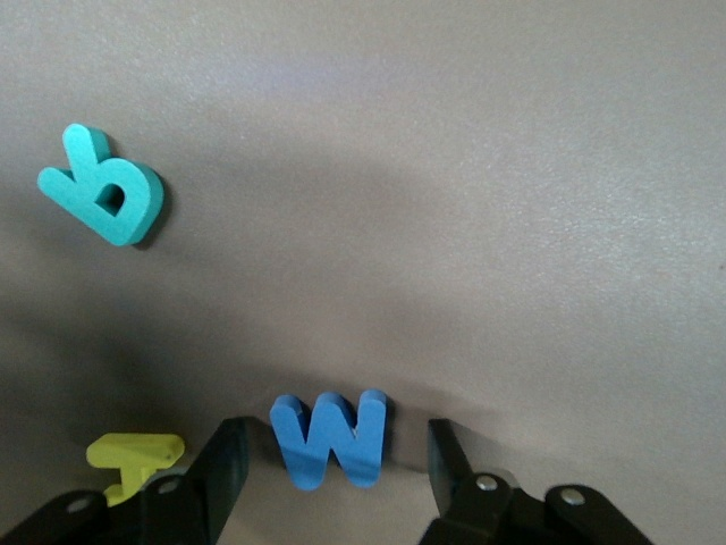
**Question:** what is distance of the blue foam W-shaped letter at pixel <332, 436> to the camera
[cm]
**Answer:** 14.5 cm.

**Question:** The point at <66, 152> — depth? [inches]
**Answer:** 5.6 in.

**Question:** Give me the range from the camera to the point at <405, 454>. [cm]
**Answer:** 15.3 cm.

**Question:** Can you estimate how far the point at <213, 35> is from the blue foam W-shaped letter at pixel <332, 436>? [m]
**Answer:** 0.133 m.

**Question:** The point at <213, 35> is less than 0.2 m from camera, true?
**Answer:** Yes.

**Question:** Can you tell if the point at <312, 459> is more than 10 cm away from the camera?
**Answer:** Yes.

